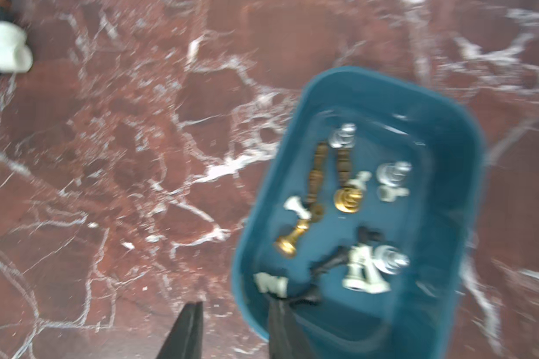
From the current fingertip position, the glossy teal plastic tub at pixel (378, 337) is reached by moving 5.2 in to the right, 6.9 in down and 4.2 in forward.
